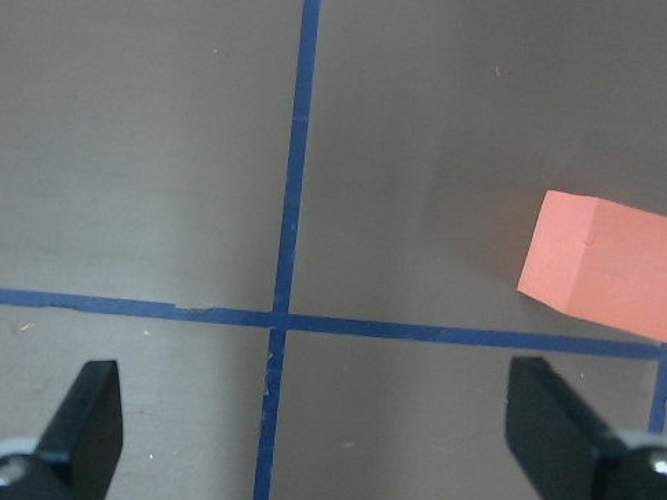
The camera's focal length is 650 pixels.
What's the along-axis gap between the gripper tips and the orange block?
172 mm
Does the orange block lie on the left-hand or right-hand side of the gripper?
Right
